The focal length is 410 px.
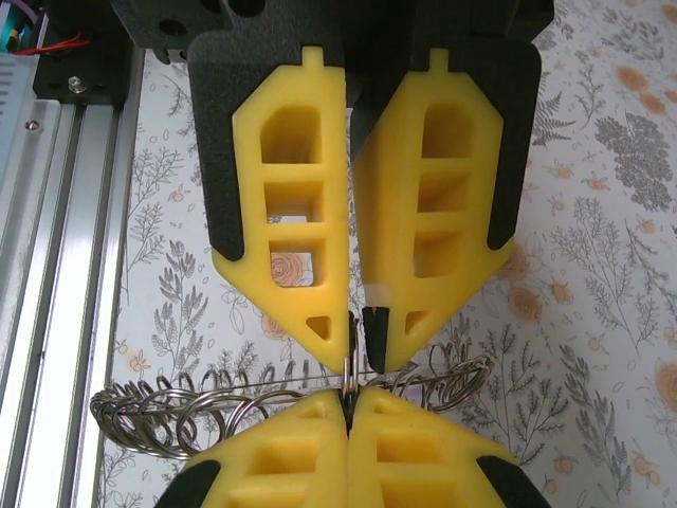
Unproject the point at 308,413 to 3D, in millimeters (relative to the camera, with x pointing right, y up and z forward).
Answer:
(-6, -31, 80)

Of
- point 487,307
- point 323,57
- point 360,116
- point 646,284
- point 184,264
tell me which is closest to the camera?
point 323,57

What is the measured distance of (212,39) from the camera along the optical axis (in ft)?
0.22

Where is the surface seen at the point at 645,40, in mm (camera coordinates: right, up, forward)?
(395, 276, 530)

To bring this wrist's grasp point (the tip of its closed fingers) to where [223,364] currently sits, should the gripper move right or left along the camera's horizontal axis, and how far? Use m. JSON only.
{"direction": "left", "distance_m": 0.082}

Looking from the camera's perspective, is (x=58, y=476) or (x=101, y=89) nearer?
(x=58, y=476)

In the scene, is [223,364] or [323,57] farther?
[223,364]

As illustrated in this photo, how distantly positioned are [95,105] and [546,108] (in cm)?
44.7

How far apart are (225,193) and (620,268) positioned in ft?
1.33

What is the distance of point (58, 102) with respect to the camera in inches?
13.79

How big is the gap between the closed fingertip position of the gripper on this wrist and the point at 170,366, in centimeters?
22.2

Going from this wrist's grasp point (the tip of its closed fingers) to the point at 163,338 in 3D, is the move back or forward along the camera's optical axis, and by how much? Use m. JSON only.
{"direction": "forward", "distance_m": 0.192}

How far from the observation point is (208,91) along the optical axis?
69 millimetres

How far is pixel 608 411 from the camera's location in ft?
1.03

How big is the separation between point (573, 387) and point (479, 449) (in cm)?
30.7

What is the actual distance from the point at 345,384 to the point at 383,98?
0.202 ft

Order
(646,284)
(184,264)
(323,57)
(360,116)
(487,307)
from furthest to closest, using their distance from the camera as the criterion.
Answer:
(646,284)
(487,307)
(184,264)
(360,116)
(323,57)

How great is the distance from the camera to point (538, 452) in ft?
0.96

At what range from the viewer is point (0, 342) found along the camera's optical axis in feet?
0.88

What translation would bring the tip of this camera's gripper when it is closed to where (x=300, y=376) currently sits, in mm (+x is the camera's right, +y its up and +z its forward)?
(-30, -50, 196)

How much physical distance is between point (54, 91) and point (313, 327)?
0.38 metres

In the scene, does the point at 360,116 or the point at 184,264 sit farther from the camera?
the point at 184,264

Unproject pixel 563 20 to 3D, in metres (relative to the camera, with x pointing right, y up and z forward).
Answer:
(0.282, 0.297, 0.520)

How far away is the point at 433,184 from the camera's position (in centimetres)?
8.3

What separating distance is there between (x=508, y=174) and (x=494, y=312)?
0.28 m

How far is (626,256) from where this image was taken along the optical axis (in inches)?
14.90

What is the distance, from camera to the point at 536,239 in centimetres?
37.0
